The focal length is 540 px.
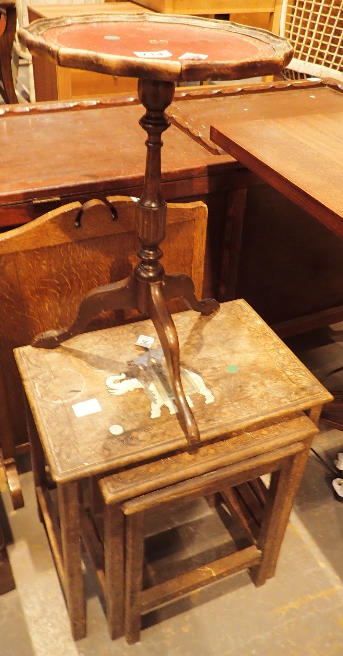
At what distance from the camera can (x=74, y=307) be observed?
51.8 inches

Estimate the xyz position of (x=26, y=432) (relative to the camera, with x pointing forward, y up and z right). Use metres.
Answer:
(1.48, -0.29, -0.40)

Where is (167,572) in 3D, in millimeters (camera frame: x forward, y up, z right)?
(1330, -604, -9)

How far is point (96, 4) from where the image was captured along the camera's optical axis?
2764 millimetres

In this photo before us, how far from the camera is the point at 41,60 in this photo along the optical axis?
101 inches

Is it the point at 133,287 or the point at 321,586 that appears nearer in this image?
the point at 133,287

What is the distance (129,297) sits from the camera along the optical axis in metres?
1.11

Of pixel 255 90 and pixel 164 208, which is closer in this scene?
pixel 164 208

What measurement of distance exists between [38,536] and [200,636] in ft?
1.55

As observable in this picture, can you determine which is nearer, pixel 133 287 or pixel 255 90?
pixel 133 287

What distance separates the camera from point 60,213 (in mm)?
1124

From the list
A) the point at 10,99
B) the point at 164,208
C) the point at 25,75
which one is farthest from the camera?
the point at 25,75

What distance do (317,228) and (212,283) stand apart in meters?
0.37

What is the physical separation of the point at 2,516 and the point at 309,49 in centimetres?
196

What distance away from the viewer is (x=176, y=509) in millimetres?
1471

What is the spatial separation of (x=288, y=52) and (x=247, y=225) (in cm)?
68

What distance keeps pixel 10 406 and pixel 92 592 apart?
499 mm

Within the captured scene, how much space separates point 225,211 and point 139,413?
0.70 m

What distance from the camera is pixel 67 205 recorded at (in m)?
1.14

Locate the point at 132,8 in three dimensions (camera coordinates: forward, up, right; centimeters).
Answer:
(279, 166, -20)

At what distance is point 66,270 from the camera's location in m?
1.24

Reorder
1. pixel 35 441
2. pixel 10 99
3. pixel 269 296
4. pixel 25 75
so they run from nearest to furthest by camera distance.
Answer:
pixel 35 441
pixel 269 296
pixel 10 99
pixel 25 75

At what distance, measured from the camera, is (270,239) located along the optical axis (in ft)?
5.27
